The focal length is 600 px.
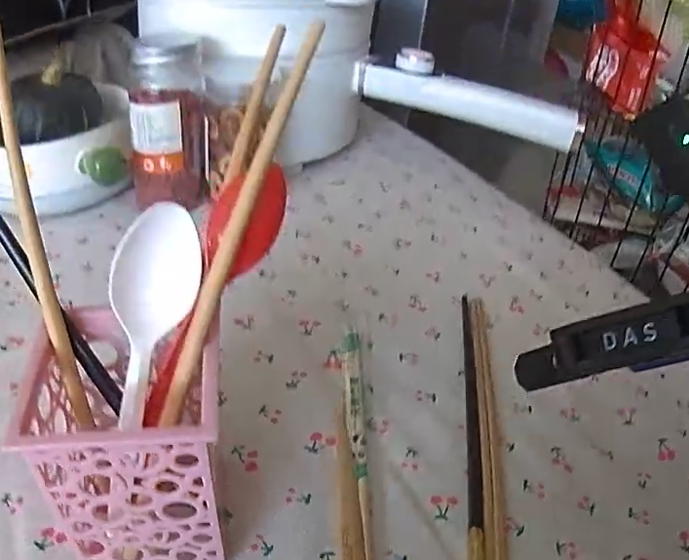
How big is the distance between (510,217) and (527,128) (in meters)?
0.089

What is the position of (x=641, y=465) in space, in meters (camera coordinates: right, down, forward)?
(0.182, 0.105, 0.319)

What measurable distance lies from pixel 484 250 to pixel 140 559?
372 millimetres

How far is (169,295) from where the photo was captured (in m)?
0.232

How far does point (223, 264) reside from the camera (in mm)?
218

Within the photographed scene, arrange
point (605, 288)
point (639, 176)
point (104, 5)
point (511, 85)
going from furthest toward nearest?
point (511, 85) > point (104, 5) > point (639, 176) > point (605, 288)

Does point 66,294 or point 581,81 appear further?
point 581,81

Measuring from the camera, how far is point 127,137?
1.566ft

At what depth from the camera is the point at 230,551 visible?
25.7 centimetres

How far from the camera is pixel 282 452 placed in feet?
1.020

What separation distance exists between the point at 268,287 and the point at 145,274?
7.93 inches

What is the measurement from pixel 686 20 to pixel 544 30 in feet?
3.450

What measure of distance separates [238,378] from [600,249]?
0.501 meters

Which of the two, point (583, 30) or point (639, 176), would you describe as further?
point (583, 30)

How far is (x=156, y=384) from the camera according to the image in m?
0.232

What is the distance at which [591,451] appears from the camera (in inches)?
12.94

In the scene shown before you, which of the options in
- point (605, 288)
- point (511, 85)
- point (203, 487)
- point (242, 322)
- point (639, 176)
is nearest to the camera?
point (203, 487)

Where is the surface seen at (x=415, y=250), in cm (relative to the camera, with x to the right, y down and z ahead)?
(5.8, -2.5, 49.0)

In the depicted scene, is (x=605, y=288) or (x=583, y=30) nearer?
(x=605, y=288)

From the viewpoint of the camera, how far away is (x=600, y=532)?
0.916 ft

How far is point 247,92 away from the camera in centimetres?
45.0

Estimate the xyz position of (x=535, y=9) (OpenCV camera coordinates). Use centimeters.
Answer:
(42.7, -65.6, 125.4)

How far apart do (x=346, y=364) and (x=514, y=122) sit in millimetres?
299
